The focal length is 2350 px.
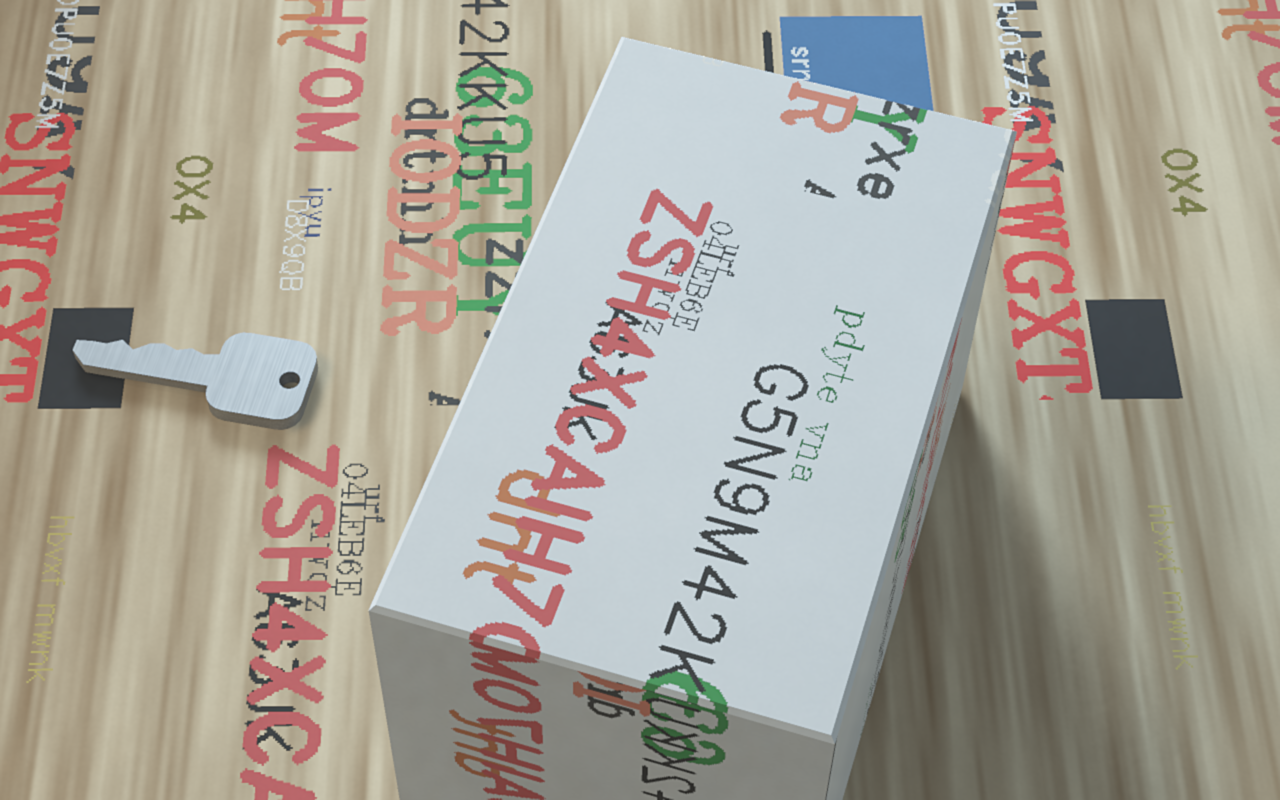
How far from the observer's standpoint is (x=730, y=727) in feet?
1.06

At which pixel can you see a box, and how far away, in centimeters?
(693, 448), 34.5 centimeters

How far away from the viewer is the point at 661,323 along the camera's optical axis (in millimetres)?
358

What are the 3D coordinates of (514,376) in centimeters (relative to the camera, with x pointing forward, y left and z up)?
(35.2, 1.9, 0.4)

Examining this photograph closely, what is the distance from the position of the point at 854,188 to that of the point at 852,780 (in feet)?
0.33

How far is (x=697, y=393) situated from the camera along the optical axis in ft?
1.15

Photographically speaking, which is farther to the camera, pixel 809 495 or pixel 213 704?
pixel 213 704

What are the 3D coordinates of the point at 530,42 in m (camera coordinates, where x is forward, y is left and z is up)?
(0.491, 0.023, 0.075)

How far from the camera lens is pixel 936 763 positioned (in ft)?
1.30

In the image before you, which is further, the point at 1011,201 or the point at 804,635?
the point at 1011,201

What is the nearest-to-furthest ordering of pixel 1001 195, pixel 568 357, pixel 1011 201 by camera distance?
pixel 568 357, pixel 1001 195, pixel 1011 201

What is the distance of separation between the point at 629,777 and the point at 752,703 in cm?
3.4

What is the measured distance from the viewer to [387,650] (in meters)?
0.34

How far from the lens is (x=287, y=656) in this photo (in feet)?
1.33

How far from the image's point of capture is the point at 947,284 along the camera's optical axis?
0.36 meters

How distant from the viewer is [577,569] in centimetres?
33.3

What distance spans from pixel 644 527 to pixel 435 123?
6.50 inches

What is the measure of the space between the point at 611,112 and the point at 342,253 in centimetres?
9.5
